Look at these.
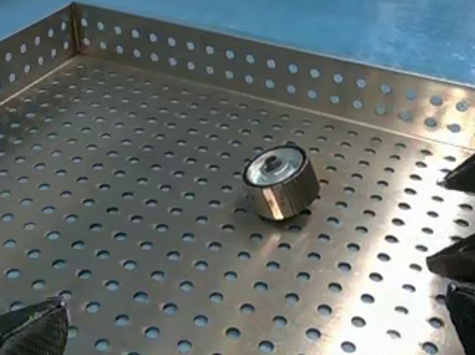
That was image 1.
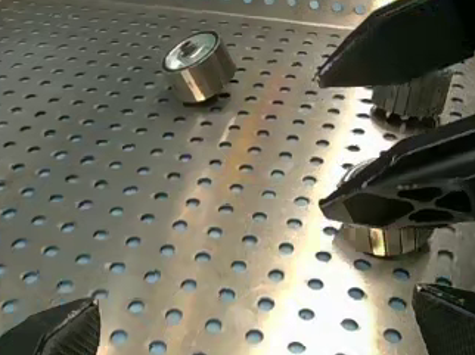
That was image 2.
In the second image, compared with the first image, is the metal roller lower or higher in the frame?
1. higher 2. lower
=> 1. higher
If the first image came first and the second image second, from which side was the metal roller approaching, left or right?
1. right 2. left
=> 1. right
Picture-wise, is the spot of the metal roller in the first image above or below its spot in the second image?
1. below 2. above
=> 1. below
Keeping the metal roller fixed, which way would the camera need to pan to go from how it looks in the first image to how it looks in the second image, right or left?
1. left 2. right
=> 2. right
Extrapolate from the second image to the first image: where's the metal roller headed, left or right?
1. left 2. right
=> 2. right
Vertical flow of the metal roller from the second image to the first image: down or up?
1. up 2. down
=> 2. down
